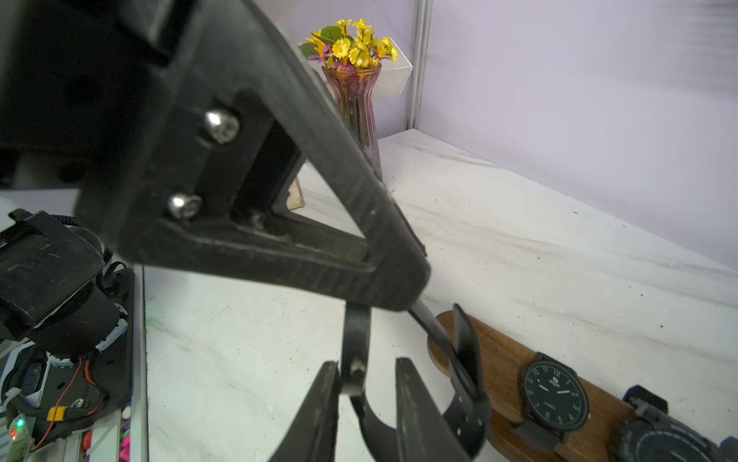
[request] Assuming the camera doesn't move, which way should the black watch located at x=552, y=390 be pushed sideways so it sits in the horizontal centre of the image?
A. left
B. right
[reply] A
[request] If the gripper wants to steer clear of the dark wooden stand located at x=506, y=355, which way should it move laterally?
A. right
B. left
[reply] B
